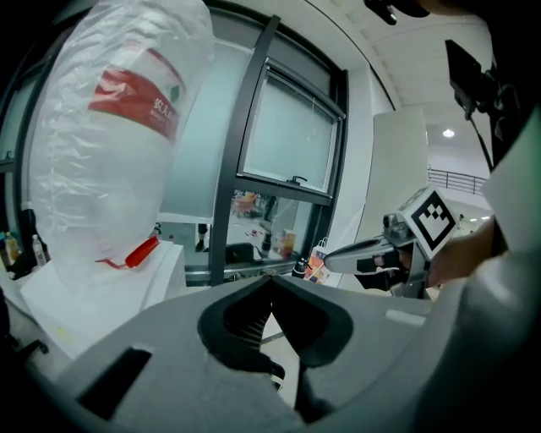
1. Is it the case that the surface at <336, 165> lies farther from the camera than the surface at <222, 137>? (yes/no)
Yes
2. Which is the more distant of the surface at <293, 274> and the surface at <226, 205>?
The surface at <293, 274>
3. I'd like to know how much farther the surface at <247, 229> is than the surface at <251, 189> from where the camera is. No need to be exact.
Around 290 mm
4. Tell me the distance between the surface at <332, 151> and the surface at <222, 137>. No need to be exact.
Around 940 mm
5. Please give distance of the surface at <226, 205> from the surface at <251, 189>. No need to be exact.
Around 170 mm
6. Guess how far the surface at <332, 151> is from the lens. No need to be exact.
Around 1033 mm
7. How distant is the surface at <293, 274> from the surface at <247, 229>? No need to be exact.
Around 491 mm
